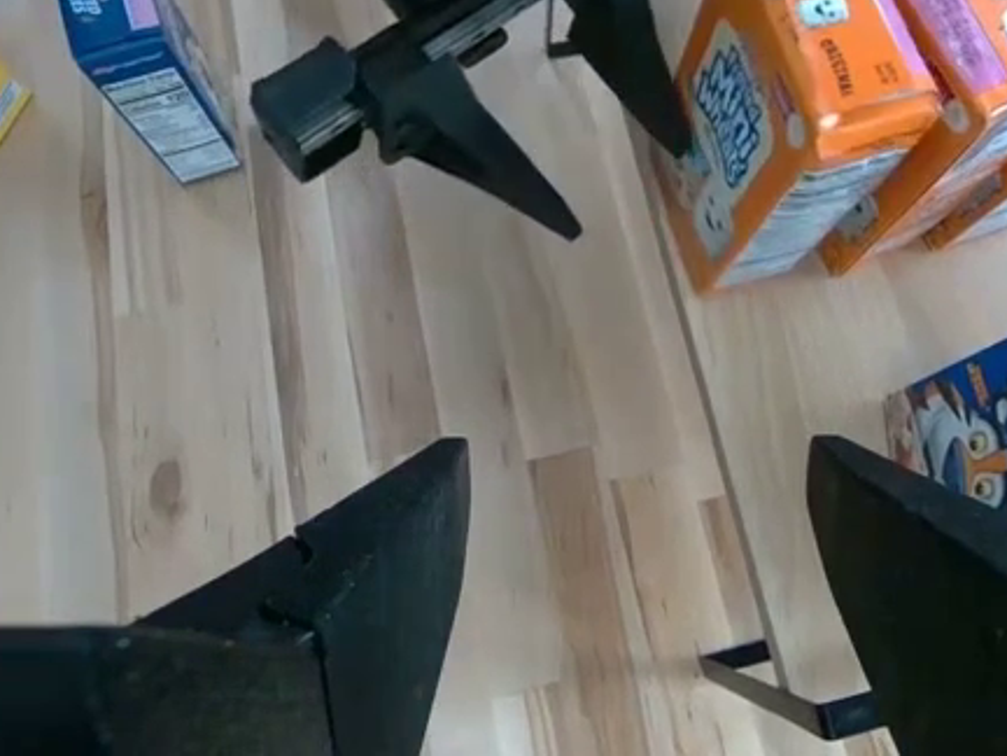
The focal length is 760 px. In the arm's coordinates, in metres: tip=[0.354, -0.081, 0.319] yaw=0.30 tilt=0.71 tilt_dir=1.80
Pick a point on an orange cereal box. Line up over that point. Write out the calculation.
Orange cereal box: at (803, 78)
Spot straight below the gripper: (560, 576)
Error right in the image ~ 0.054 m
Error up in the image ~ 0.114 m
Image right, in the arm's axes = (cos(yaw), sin(yaw)) = (cos(0.30), sin(0.30)) = (0.955, 0.296)
Image up, in the arm's axes = (-sin(yaw), cos(yaw)) = (-0.296, 0.955)
Move = error right * image right + error up * image up = 0.054 * (0.955, 0.296) + 0.114 * (-0.296, 0.955) = (0.018, 0.125) m
Target = tip + move = (0.354, -0.081) + (0.018, 0.125) = (0.372, 0.044) m
Distance to move = sqrt(0.018**2 + 0.125**2) = 0.126 m
Lined up to begin with (within 0.02 m)? 0.126 >= 0.02, so no
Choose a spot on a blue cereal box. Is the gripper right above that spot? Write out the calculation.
Blue cereal box: at (134, 45)
Spot straight below the gripper: (560, 576)
Error right in the image ~ -0.213 m
Error up in the image ~ 0.236 m
Image right, in the arm's axes = (cos(yaw), sin(yaw)) = (cos(0.30), sin(0.30)) = (0.955, 0.296)
Image up, in the arm's axes = (-sin(yaw), cos(yaw)) = (-0.296, 0.955)
Move = error right * image right + error up * image up = -0.213 * (0.955, 0.296) + 0.236 * (-0.296, 0.955) = (-0.273, 0.162) m
Target = tip + move = (0.354, -0.081) + (-0.273, 0.162) = (0.081, 0.081) m
Distance to move = sqrt((-0.273)**2 + 0.162**2) = 0.317 m
Lined up (within 0.02 m)? 0.317 >= 0.02, so no
